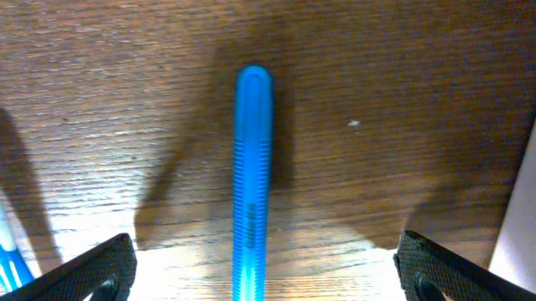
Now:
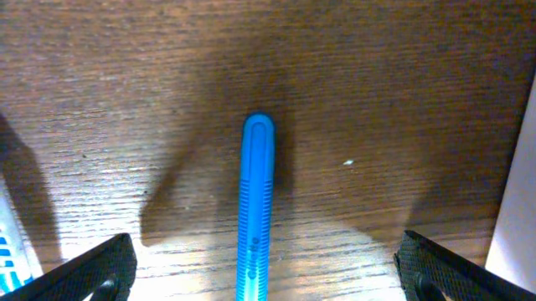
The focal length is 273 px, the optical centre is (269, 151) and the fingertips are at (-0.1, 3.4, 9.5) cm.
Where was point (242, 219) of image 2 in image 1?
[237, 187]
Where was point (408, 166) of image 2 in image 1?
[417, 128]
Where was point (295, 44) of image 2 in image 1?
out of view
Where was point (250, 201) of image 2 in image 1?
[245, 163]
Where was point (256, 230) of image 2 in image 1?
[253, 195]
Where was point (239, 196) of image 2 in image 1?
[233, 160]
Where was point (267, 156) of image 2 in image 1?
[263, 113]
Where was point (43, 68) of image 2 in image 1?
[12, 18]
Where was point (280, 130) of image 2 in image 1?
[278, 87]
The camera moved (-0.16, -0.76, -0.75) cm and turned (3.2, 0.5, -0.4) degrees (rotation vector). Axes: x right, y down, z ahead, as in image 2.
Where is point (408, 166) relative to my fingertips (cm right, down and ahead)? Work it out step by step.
In image 1: (417, 128)
Lens distortion: small
Corrected for the turn = (417, 128) rotated by (-3.2, -0.5, 0.4) degrees = (414, 144)
Parallax in y = 144 − 166 = -22 px
Pixels from centre = 144 − 151 = -7 px
Depth = (focal length × move down − pixels from centre × move ahead) ÷ parallax = (273 × (-0.76) − (-7) × (-0.75)) ÷ (-22) = (-207.48 − 5.25) ÷ (-22) = -212.73 ÷ (-22) = 9.7 cm
Right of the camera = (x − centre x) × depth ÷ focal length = (408 − 269) × 9.7 ÷ 273 = 4.9 cm
Down from the camera = (y − centre y) × depth ÷ focal length = (166 − 151) × 9.7 ÷ 273 = 0.5 cm
Offset = (right, down, depth) − fingertips = (4.9, 0.5, 9.7) − (-0.1, 3.4, 9.5) = (5.0, -2.9, 0.2) cm
Would closing now pinch that exact spot? no
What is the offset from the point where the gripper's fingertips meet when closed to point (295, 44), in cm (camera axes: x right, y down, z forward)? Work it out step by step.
In image 1: out of view, so can't triangulate
Depth by eye ≈ 8.3 cm
Right of the camera = (x − centre x) × depth ÷ focal length = (295 − 269) × 8.3 ÷ 273 = 0.8 cm
Down from the camera = (y − centre y) × depth ÷ focal length = (44 − 151) × 8.3 ÷ 273 = -3.3 cm
Offset = (right, down, depth) − fingertips = (0.8, -3.3, 8.3) − (-0.1, 3.4, 9.5) = (0.9, -6.7, -1.2) cm
Would closing now pinch that exact spot? no
